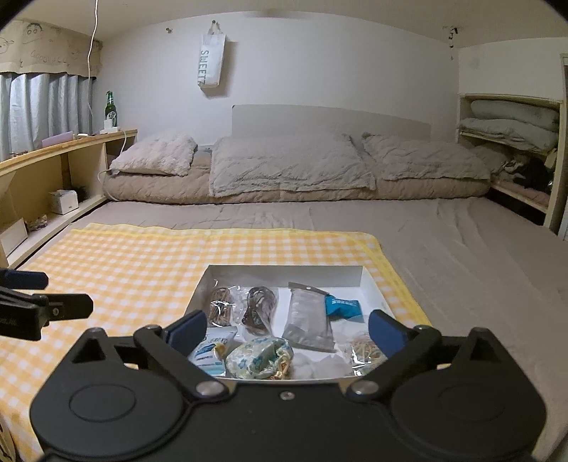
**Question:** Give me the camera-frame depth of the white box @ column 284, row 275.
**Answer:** Depth: 52.1cm.

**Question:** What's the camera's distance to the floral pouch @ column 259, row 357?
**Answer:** Estimated at 31.5cm.

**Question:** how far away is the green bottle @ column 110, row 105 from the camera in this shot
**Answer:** Close to 105.8cm.

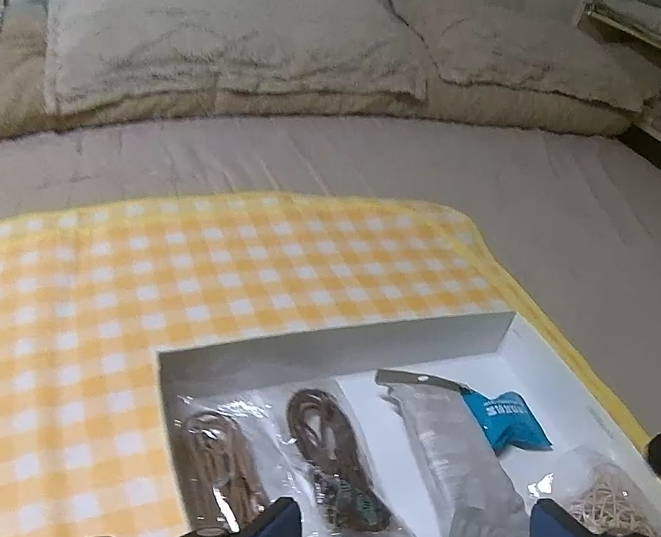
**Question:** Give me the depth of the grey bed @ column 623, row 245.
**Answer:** Depth: 75.3cm.

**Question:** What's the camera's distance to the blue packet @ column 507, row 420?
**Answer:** Estimated at 36.8cm.

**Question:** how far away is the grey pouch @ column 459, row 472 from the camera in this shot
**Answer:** Close to 31.1cm.

